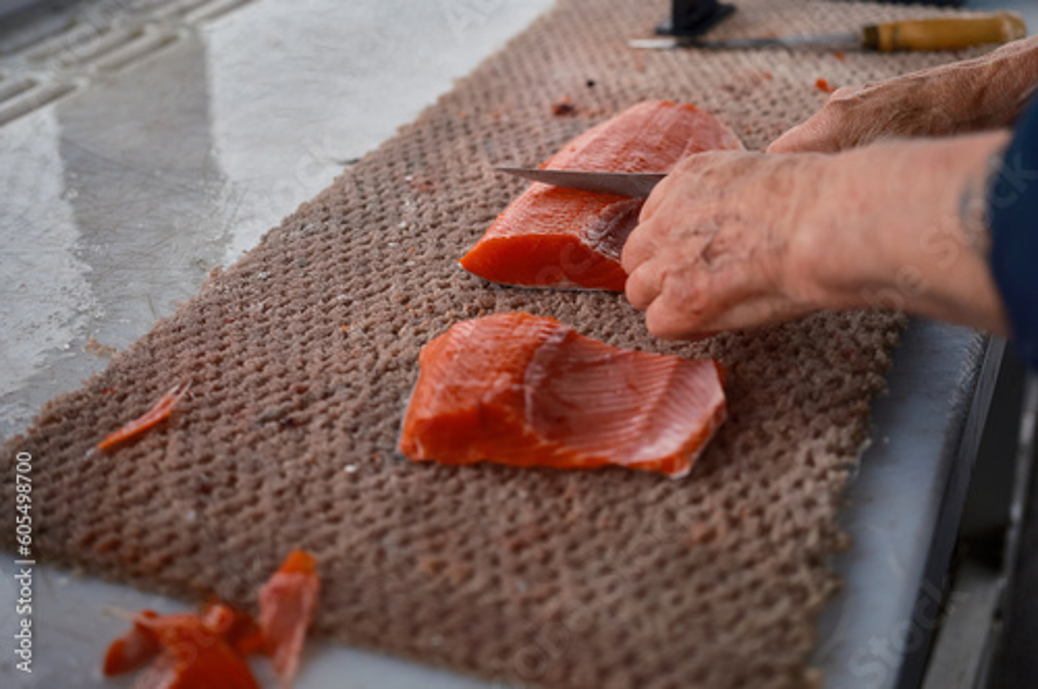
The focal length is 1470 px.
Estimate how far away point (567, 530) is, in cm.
59.2
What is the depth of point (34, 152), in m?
0.951
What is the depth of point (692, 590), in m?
0.564
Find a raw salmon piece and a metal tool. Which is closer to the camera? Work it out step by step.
Raw salmon piece: pixel (559, 401), depth ≈ 63.7 cm
Metal tool: pixel (875, 34), depth ≈ 100.3 cm
Comparison: 63.7 < 100.3
Closer to the camera: raw salmon piece
